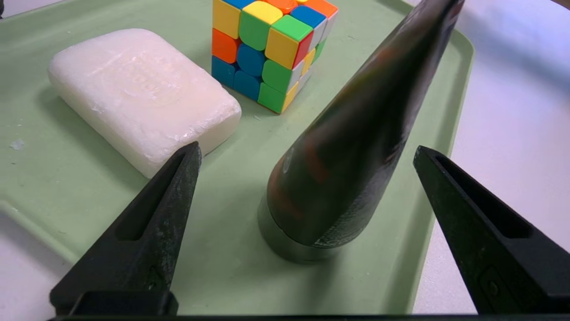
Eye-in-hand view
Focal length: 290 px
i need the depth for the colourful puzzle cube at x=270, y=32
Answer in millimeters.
about 151 mm
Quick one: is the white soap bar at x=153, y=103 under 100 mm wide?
yes
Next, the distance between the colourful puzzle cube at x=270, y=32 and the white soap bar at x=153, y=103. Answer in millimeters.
about 70 mm
